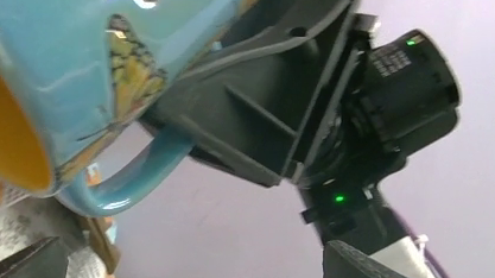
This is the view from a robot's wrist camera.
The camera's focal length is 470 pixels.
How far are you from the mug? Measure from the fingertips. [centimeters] 8.8 centimetres.
